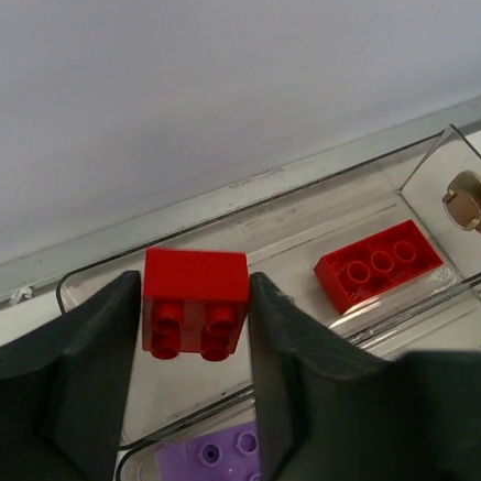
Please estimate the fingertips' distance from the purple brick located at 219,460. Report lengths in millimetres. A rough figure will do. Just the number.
79

